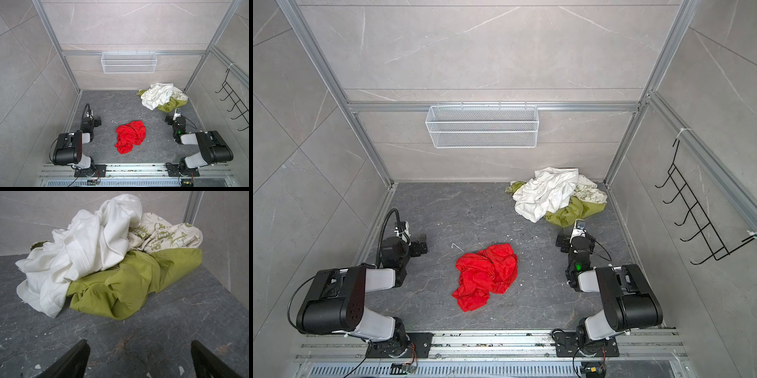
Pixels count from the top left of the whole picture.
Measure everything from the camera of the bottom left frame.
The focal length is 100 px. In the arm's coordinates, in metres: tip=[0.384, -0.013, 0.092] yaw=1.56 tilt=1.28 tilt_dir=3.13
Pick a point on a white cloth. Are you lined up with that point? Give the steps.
White cloth: pixel (77, 256)
Where the gripper would land if lowered straight down: (138, 367)
Gap right in the picture ≈ -0.084 m
Gap up in the picture ≈ 0.097 m
Picture right, in the arm's axes = (cos(yaw), sin(yaw)) = (cos(1.56), sin(1.56)) = (0.011, 1.000)
Picture up, in the arm's axes = (-sin(yaw), cos(yaw)) = (-1.000, 0.011)
Move = gap right × picture right + gap up × picture up = -0.084 × (0.011, 1.000) + 0.097 × (-1.000, 0.011) = (-0.098, -0.083) m
New position = tip + move = (0.384, -0.013) + (-0.098, -0.083) = (0.286, -0.096) m
Distance to move = √((-0.098)² + (-0.083)²) = 0.128 m
Lined up (within 0.02 m)? 0.128 ≥ 0.02, so no
